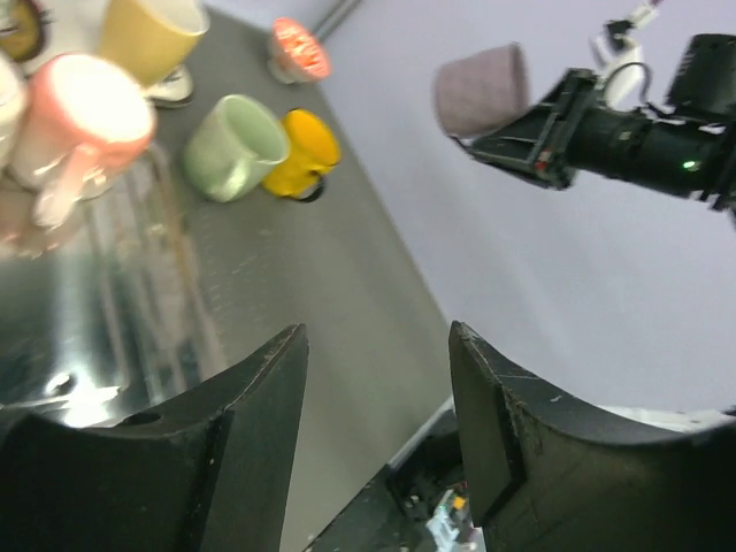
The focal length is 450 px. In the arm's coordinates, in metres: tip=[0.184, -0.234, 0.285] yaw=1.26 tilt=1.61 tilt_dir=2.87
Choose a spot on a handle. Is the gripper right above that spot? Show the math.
Handle: pixel (60, 194)
Going straight down, the gripper lands at: (73, 506)
Error right in the image ≈ -0.110 m
Error up in the image ≈ 0.177 m
Image right, in the arm's axes = (cos(yaw), sin(yaw)) = (cos(1.26), sin(1.26)) = (0.306, 0.952)
Image up, in the arm's axes = (-sin(yaw), cos(yaw)) = (-0.952, 0.306)
Move = error right × image right + error up × image up = -0.110 × (0.306, 0.952) + 0.177 × (-0.952, 0.306) = (-0.202, -0.051) m
New position = tip + move = (0.184, -0.234) + (-0.202, -0.051) = (-0.018, -0.285) m
Distance to move = √((-0.202)² + (-0.051)²) = 0.208 m
Lined up (within 0.02 m)? 0.208 ≥ 0.02, so no
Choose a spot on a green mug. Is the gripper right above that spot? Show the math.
Green mug: pixel (259, 140)
Going straight down, the gripper lands at: (73, 506)
Error right in the image ≈ 0.008 m
Error up in the image ≈ 0.378 m
Image right, in the arm's axes = (cos(yaw), sin(yaw)) = (cos(1.26), sin(1.26)) = (0.306, 0.952)
Image up, in the arm's axes = (-sin(yaw), cos(yaw)) = (-0.952, 0.306)
Move = error right × image right + error up × image up = 0.008 × (0.306, 0.952) + 0.378 × (-0.952, 0.306) = (-0.357, 0.123) m
New position = tip + move = (0.184, -0.234) + (-0.357, 0.123) = (-0.173, -0.111) m
Distance to move = √((-0.357)² + 0.123²) = 0.378 m
Lined up (within 0.02 m)? 0.378 ≥ 0.02, so no
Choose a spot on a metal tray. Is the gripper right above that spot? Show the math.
Metal tray: pixel (108, 332)
Going straight down, the gripper lands at: (73, 506)
Error right in the image ≈ -0.030 m (as if seen from straight overhead; perspective puts the point's pixel right of the landing spot)
Error up in the image ≈ 0.122 m
Image right, in the arm's axes = (cos(yaw), sin(yaw)) = (cos(1.26), sin(1.26)) = (0.306, 0.952)
Image up, in the arm's axes = (-sin(yaw), cos(yaw)) = (-0.952, 0.306)
Move = error right × image right + error up × image up = -0.030 × (0.306, 0.952) + 0.122 × (-0.952, 0.306) = (-0.125, 0.009) m
New position = tip + move = (0.184, -0.234) + (-0.125, 0.009) = (0.059, -0.225) m
Distance to move = √((-0.125)² + 0.009²) = 0.125 m
Lined up (within 0.02 m)? 0.125 ≥ 0.02, so no
